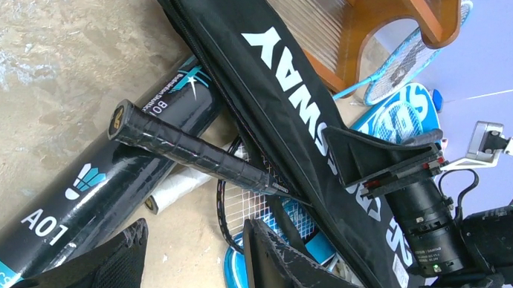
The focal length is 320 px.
> Camera's-eye view: which sideways move, right or left, would carry the gripper clear of the long black tube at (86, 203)?
right
> Suppose the long black tube moved straight down the image without any sideways drift. Would it end up in the right half of the frame?
no
> If the robot must leave behind whichever item appears nearer the bottom of the photo, which of the black racket handle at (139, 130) or the long black tube does it take?
the black racket handle
